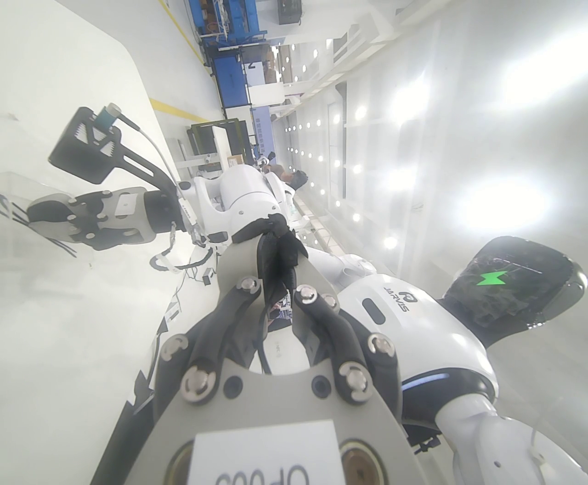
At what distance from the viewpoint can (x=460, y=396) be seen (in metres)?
0.34

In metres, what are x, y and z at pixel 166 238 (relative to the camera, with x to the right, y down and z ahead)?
(-0.330, -0.007, 0.582)

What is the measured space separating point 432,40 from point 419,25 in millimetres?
462

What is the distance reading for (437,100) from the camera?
3.65 m

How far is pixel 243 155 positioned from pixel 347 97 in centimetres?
436.7

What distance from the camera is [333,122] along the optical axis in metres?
6.21

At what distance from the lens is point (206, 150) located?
295.5cm

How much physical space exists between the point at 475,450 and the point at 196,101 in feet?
15.37

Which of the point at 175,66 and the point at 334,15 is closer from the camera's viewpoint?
the point at 175,66

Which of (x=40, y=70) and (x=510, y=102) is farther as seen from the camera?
(x=510, y=102)

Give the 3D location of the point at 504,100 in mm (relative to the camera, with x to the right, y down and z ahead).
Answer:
(3152, -2001, 2916)

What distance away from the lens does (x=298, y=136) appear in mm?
6757

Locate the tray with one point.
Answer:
[18, 184]

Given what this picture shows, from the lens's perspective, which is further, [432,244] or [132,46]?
[432,244]

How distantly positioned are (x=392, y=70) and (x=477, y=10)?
145.1 cm

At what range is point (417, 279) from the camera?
4612 mm

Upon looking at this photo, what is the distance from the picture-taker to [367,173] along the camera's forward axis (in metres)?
5.43

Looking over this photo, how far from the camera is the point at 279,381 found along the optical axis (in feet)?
0.20
